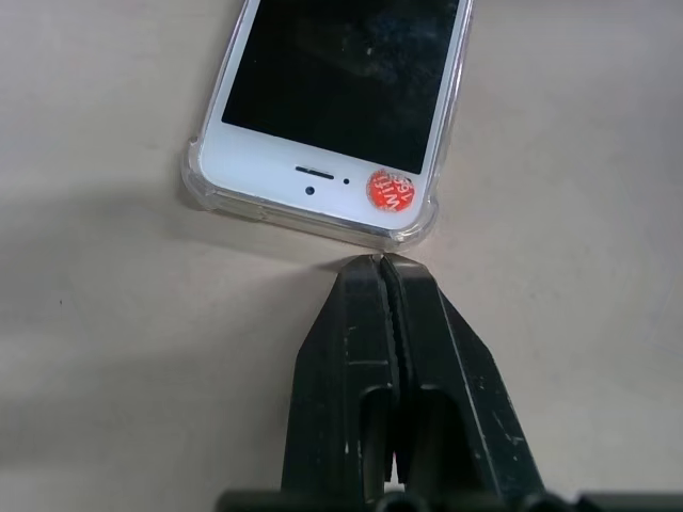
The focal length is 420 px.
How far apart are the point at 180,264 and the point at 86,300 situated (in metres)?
0.022

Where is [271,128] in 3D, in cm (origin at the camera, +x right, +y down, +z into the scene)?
(-1.7, -3.1, 10.1)

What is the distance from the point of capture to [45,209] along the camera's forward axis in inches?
3.87

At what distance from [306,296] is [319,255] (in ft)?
0.035

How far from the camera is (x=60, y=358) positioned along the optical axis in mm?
92

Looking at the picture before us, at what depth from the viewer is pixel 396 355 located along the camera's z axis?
0.064 m

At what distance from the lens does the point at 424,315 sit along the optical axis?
0.227 feet

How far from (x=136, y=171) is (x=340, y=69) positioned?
0.057m

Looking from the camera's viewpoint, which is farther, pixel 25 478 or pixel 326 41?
pixel 326 41

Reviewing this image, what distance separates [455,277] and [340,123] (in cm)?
4.8

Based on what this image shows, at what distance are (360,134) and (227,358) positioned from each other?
0.062 m

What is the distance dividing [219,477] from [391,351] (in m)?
0.053

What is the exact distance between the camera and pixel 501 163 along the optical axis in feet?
0.374

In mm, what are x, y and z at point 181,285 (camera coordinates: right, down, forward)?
(-37, 7, 98)

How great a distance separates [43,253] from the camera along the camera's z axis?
96 mm

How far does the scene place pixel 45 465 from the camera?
0.285ft

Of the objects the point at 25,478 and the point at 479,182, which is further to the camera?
the point at 479,182

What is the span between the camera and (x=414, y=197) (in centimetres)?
10.3

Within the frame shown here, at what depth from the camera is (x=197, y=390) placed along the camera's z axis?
9.3cm

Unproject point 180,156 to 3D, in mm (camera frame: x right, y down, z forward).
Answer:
(-40, -25, 104)
